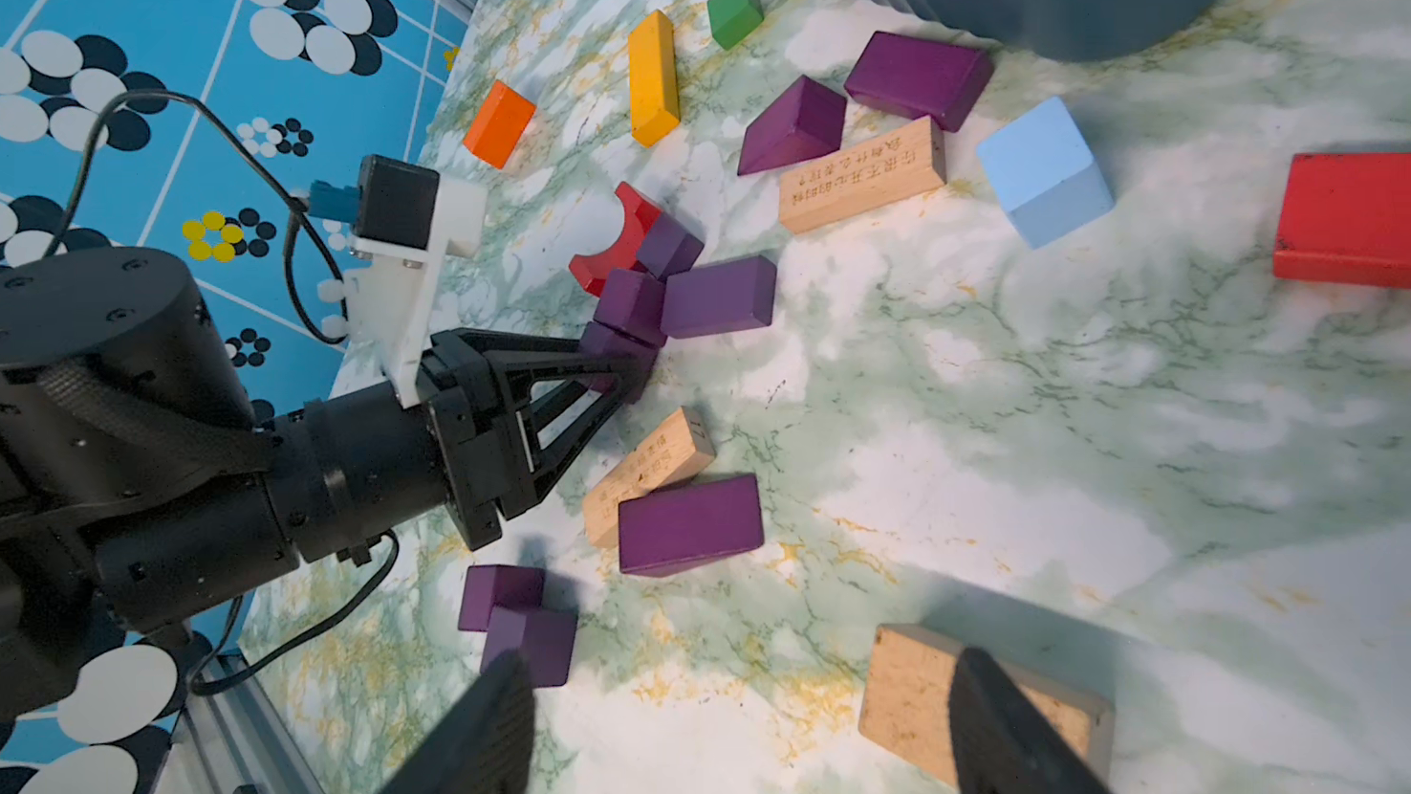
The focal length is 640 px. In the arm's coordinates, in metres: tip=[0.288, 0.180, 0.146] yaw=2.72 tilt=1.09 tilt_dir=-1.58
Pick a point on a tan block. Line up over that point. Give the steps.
Tan block: at (901, 694)
Spot straight below the gripper: (1004, 685)
Error right in the picture ~ -0.019 m
Error up in the picture ~ -0.002 m
Picture right, in the arm's axes = (cos(yaw), sin(yaw)) = (cos(2.72), sin(2.72)) = (-0.912, 0.409)
Picture up, in the arm's axes = (-sin(yaw), cos(yaw)) = (-0.409, -0.912)
Move = error right * picture right + error up * picture up = -0.019 * (-0.912, 0.409) + (-0.002) * (-0.409, -0.912) = (0.018, -0.006) m
Goal = tip + move = (0.288, 0.180) + (0.018, -0.006) = (0.306, 0.174) m
Distance to move = sqrt(0.018**2 + (-0.006)**2) = 0.019 m
Already lined up (within 0.02 m)? 0.019 < 0.02, so yes
